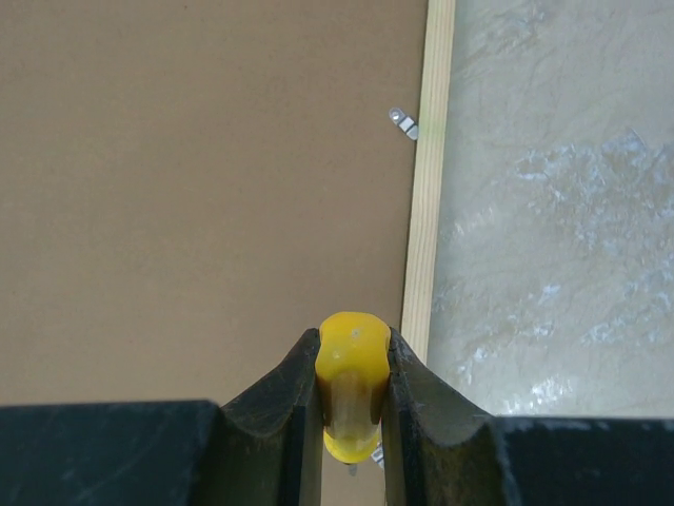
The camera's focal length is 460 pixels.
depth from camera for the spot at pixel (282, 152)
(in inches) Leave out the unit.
11.0
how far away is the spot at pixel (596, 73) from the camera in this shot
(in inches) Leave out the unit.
10.1
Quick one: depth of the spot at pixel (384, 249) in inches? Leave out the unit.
10.4
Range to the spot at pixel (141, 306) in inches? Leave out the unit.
11.1
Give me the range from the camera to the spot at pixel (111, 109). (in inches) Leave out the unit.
11.6
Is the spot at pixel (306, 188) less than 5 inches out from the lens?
no
